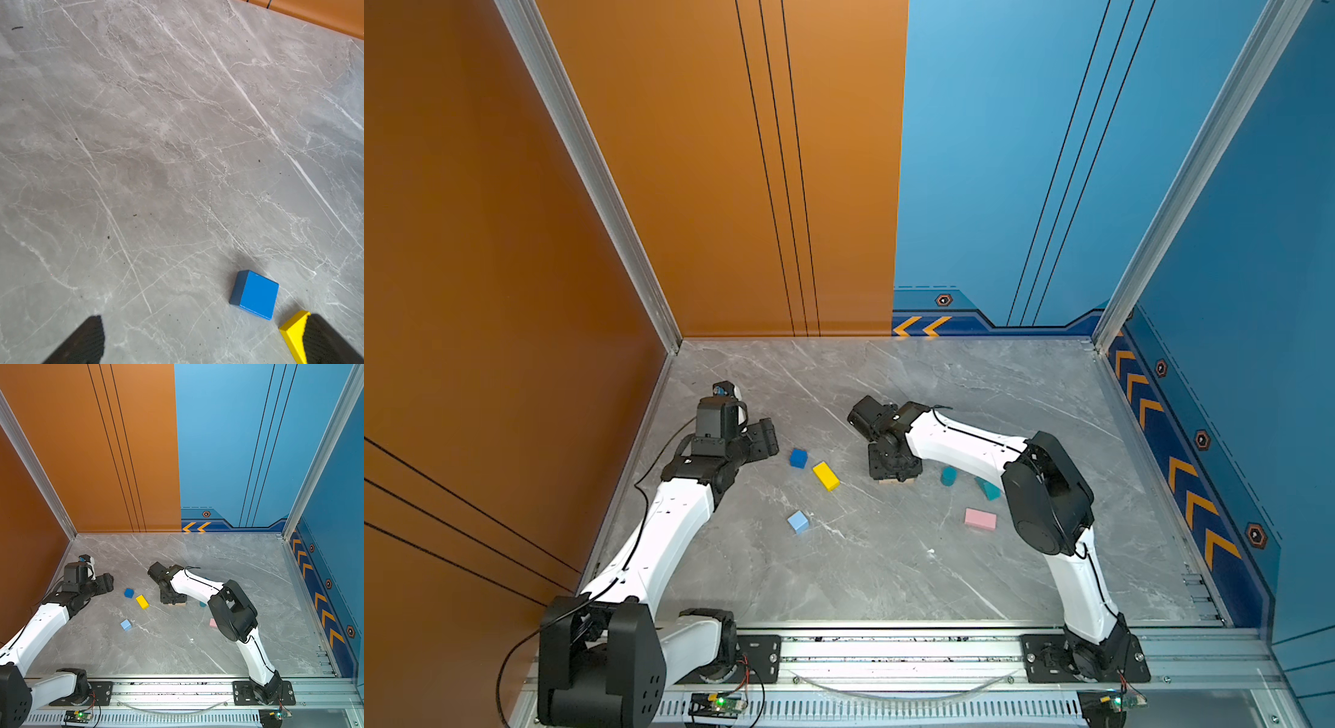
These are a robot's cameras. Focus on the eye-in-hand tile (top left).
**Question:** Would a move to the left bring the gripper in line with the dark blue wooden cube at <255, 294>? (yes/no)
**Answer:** No

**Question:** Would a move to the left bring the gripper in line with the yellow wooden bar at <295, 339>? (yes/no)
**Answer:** No

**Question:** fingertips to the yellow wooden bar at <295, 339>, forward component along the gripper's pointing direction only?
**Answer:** Around 8.0 cm

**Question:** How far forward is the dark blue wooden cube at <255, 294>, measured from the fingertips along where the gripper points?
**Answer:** Around 9.1 cm

